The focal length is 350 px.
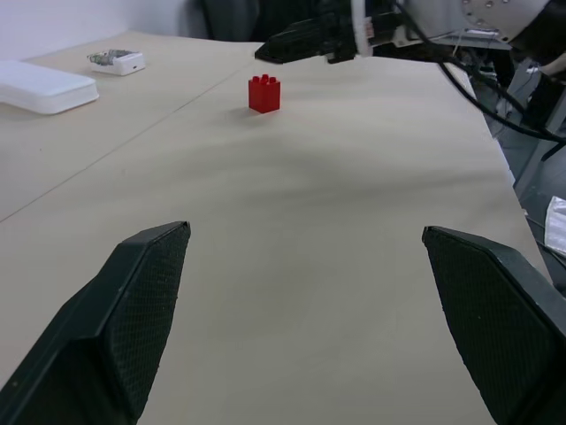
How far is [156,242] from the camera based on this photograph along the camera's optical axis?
0.260 feet

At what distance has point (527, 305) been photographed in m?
0.062

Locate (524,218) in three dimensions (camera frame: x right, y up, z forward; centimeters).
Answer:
(20.9, -0.4, 29.7)

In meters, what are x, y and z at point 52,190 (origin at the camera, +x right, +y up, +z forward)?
(-0.208, 0.021, 0.311)

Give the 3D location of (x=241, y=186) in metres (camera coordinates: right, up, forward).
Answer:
(-0.037, 0.025, 0.318)

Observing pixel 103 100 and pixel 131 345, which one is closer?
pixel 131 345

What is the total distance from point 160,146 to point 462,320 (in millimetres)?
364

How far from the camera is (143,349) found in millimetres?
69

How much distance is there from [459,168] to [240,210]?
9.18 inches

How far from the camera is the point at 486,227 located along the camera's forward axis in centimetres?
28.5

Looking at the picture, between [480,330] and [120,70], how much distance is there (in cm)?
65.9

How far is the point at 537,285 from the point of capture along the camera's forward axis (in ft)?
0.213

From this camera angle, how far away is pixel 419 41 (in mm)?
320

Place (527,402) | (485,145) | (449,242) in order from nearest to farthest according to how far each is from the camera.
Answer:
(527,402) < (449,242) < (485,145)

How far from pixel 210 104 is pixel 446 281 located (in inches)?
17.74

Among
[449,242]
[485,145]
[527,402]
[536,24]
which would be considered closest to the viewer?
[527,402]

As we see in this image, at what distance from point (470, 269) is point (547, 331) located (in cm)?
2.2

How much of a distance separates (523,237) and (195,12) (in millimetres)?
990

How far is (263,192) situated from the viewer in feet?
1.017

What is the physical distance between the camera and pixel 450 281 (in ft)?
0.287

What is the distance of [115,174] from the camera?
0.334 metres

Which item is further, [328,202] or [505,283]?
[328,202]

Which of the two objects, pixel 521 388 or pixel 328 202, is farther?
pixel 328 202
